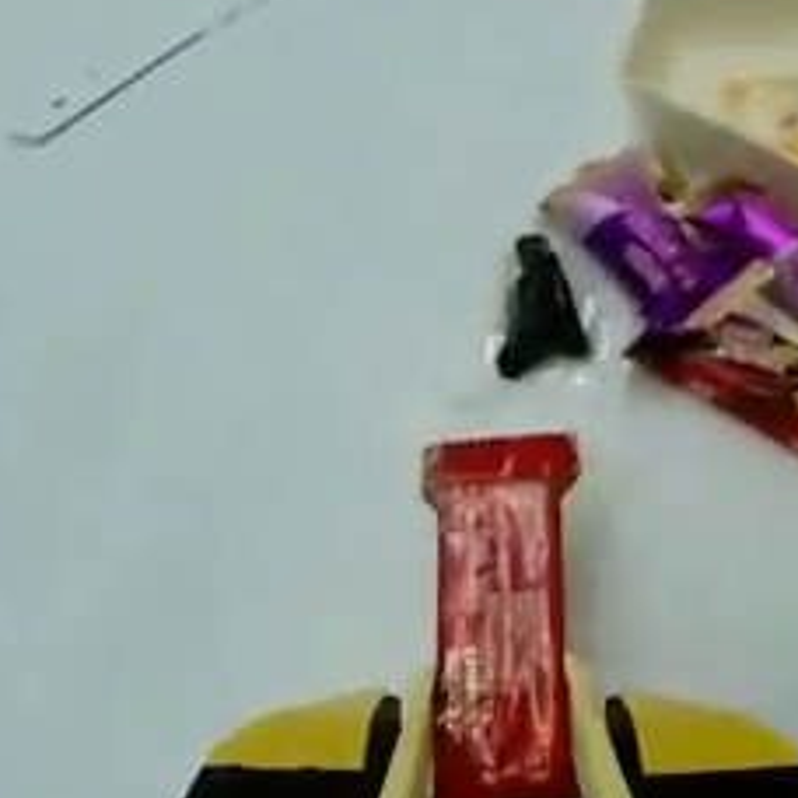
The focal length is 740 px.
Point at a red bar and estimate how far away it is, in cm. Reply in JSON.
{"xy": [502, 621], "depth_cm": 14.2}
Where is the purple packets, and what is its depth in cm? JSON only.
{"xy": [698, 246], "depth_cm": 22.5}
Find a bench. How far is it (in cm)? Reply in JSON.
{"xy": [19, 428], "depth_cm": 21.6}
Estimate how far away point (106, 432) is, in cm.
21.3
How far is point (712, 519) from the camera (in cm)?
18.7
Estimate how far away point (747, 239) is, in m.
0.234
